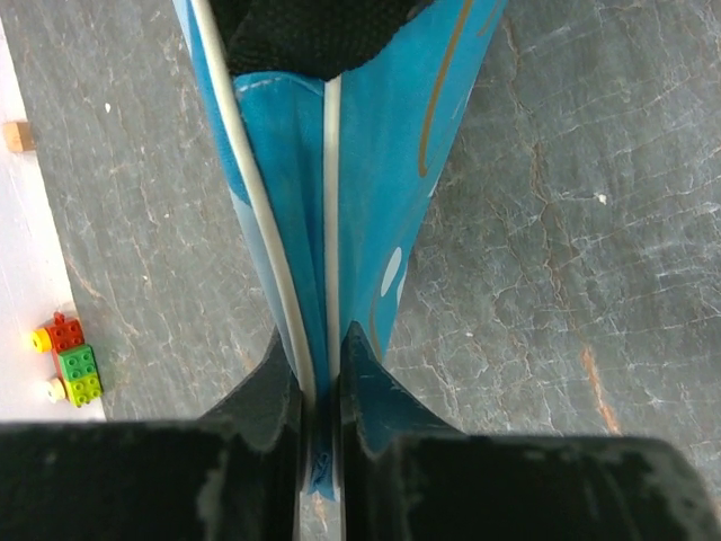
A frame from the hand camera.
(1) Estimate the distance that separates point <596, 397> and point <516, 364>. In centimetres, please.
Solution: Approximately 4.4 cm.
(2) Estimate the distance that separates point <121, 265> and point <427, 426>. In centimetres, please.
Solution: Approximately 47.5 cm.
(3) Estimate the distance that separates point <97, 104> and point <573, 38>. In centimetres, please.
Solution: Approximately 39.1 cm.
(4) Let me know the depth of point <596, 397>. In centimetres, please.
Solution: Depth: 27.0 cm.
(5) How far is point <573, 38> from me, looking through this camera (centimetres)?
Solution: Approximately 22.9 cm.
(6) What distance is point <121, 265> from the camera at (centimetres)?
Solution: 47.6 cm from the camera.
